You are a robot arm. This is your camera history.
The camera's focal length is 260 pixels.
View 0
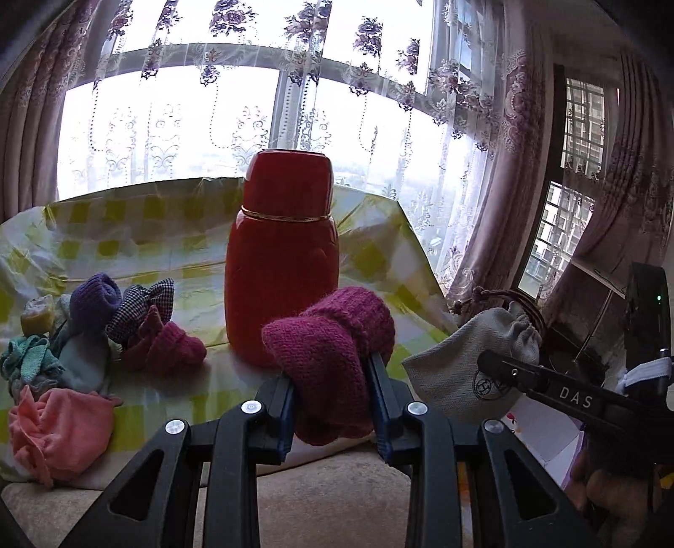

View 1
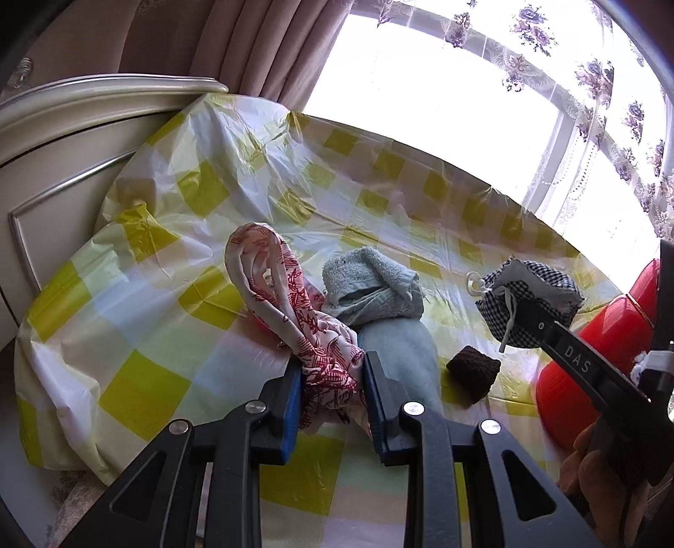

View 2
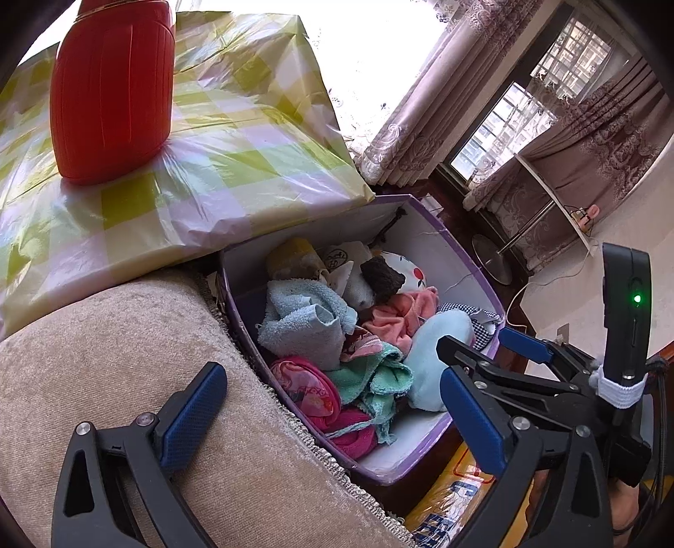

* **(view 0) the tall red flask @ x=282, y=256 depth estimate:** 22.8 centimetres
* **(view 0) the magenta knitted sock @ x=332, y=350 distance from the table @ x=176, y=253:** 53.9 centimetres
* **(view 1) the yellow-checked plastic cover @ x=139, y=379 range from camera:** 13.8 centimetres
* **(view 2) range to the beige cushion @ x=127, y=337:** 9.5 centimetres
